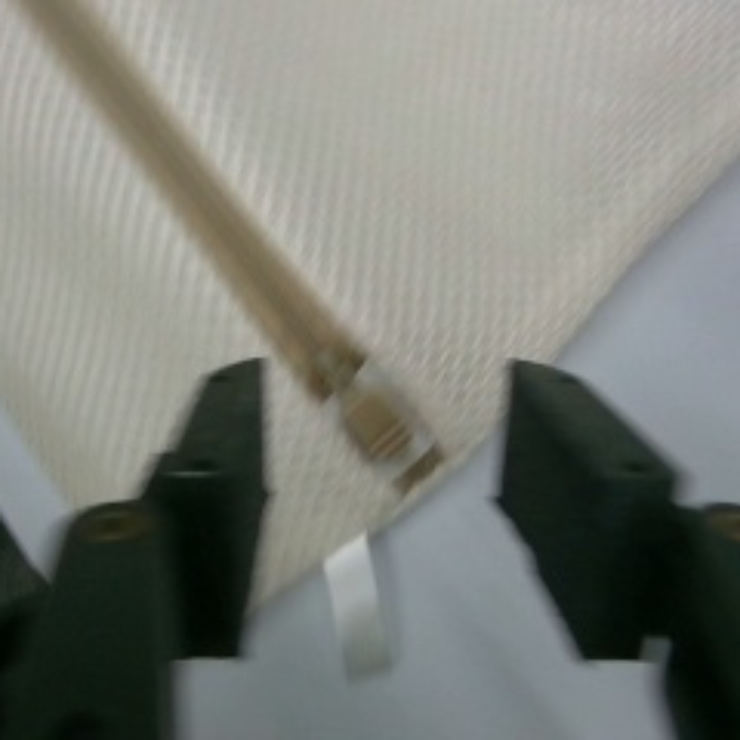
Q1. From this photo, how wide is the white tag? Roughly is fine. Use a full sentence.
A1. The white tag is approximately 11 millimeters in width.

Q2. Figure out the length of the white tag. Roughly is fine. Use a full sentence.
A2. Taking its longest dimension, the white tag measures about 28 millimeters.

